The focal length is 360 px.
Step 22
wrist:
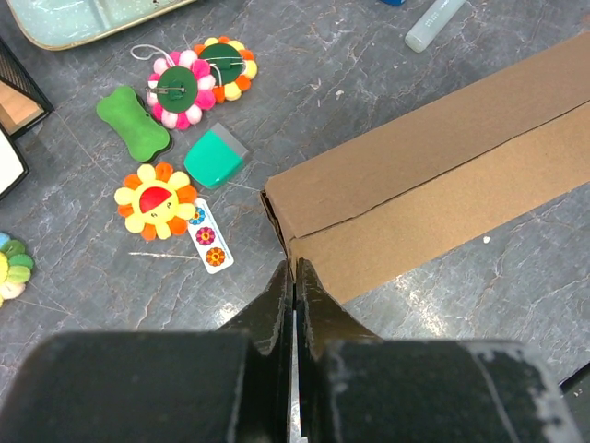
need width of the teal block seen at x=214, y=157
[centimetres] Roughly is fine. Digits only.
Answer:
5
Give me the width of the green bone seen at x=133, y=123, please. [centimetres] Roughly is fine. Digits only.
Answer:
3
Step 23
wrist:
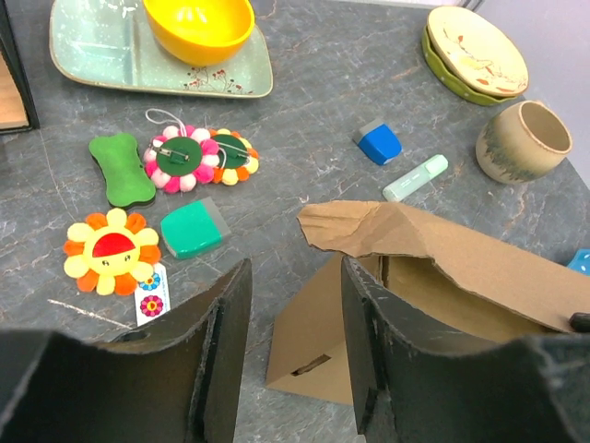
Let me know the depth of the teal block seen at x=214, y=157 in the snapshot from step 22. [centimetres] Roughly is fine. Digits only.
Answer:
33
